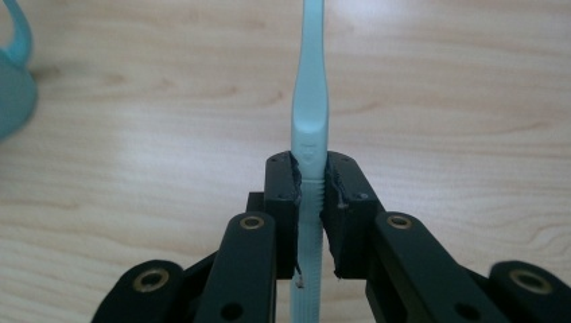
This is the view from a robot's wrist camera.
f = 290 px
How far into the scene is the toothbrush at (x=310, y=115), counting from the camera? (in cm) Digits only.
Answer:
9.2
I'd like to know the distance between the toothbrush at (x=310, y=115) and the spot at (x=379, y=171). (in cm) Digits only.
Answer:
11.5
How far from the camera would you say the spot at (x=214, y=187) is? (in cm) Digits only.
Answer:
19.2
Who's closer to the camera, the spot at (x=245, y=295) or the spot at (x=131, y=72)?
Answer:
spot at (x=245, y=295)
